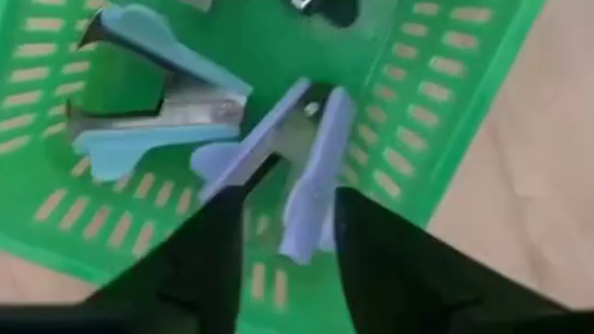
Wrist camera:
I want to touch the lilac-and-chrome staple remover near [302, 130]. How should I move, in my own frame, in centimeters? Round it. Right: 1 centimetre, up: 0 centimetres, forward: 4 centimetres
